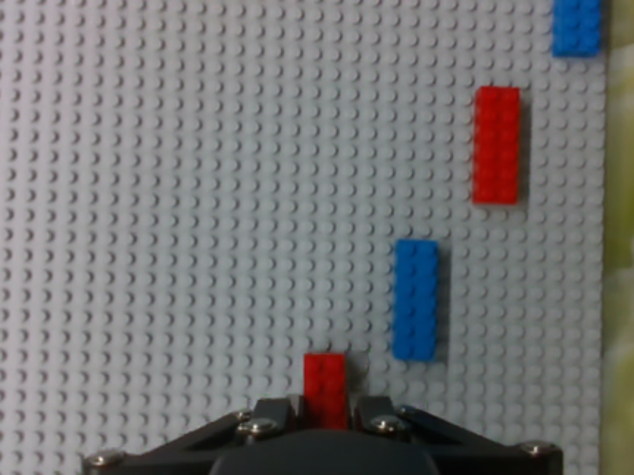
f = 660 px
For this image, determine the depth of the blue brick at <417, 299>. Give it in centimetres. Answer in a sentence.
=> The estimated depth of the blue brick at <417, 299> from the camera is 26.1 centimetres.
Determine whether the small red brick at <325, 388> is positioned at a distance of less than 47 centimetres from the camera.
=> Yep
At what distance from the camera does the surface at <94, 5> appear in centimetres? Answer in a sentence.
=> The surface at <94, 5> has a depth from the camera of 26.7 centimetres.
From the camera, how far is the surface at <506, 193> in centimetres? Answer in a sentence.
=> The estimated depth of the surface at <506, 193> from the camera is 26.2 centimetres.
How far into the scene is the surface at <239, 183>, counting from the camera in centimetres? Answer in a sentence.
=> The scene depth at the surface at <239, 183> is 26.9 centimetres.
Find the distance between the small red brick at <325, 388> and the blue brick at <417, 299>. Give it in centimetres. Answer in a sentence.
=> The distance separating the small red brick at <325, 388> and the blue brick at <417, 299> is roughly 5.0 centimetres.
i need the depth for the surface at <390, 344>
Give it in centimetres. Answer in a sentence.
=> From where the picture was taken, the surface at <390, 344> is about 26.9 centimetres away.
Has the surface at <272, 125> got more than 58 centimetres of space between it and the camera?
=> Nope
